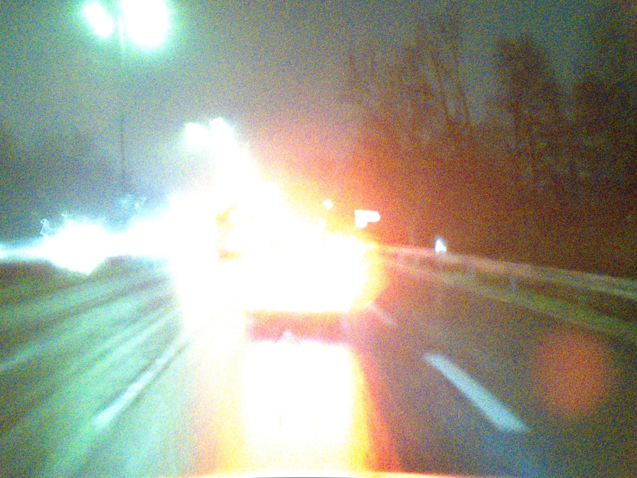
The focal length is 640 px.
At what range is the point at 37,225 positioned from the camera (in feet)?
174

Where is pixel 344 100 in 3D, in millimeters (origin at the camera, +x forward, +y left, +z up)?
(36141, -1438, 7397)

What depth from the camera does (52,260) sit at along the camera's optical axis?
56.9 feet

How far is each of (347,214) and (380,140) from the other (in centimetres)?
2279

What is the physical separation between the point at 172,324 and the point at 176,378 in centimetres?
381

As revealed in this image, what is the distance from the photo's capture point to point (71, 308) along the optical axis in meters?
12.3

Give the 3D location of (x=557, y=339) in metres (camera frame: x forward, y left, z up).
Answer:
(9.65, -3.54, -1.42)

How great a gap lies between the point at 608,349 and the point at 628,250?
29.8 feet

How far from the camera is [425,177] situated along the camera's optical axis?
34.2m

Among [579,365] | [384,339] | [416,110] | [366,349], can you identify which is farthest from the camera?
[416,110]

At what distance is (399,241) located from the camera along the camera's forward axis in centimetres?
4445

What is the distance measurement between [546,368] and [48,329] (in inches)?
276

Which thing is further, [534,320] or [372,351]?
[534,320]

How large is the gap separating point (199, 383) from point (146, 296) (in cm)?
870

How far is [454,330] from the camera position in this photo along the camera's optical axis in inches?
403

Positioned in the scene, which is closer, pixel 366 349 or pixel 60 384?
pixel 60 384

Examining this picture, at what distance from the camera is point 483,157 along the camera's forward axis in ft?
113

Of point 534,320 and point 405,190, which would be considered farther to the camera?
point 405,190

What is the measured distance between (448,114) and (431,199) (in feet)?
18.5

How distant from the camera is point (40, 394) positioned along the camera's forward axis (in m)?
5.90

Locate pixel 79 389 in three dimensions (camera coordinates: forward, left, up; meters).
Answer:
(6.08, 2.28, -1.37)

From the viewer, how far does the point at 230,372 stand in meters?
7.06

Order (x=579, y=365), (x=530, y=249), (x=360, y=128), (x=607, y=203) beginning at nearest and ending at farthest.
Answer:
1. (x=579, y=365)
2. (x=607, y=203)
3. (x=530, y=249)
4. (x=360, y=128)
